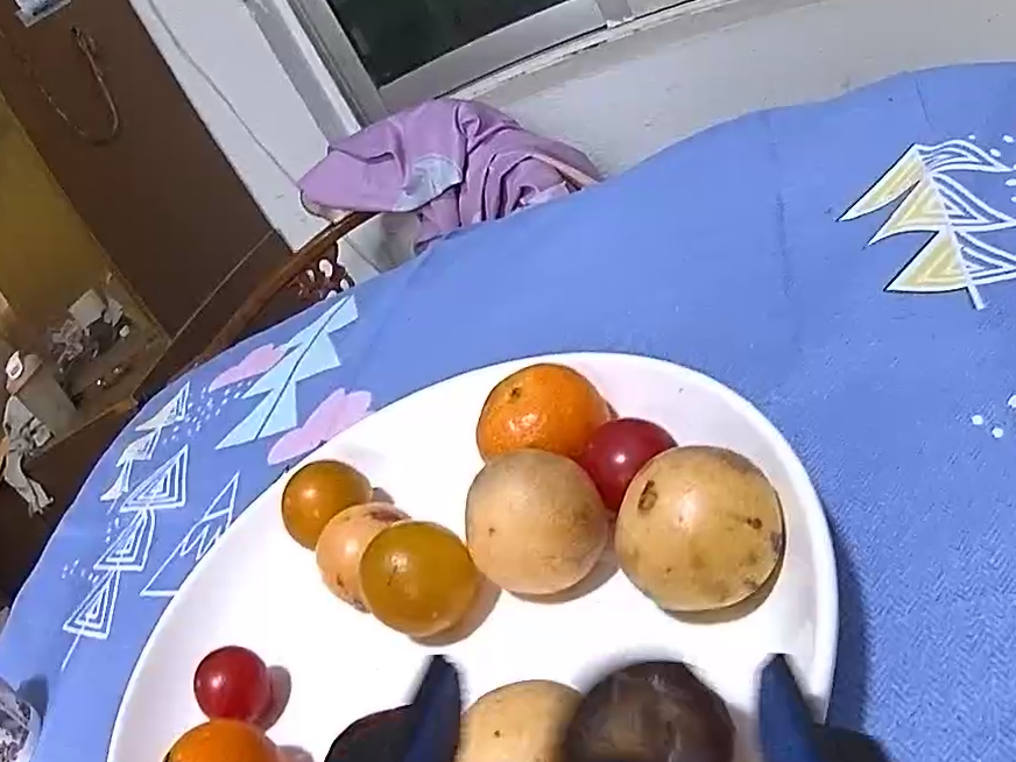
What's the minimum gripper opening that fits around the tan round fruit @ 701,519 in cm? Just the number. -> 4.4
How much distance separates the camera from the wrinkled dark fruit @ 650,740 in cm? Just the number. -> 13.3
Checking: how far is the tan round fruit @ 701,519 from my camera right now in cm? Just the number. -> 17.6
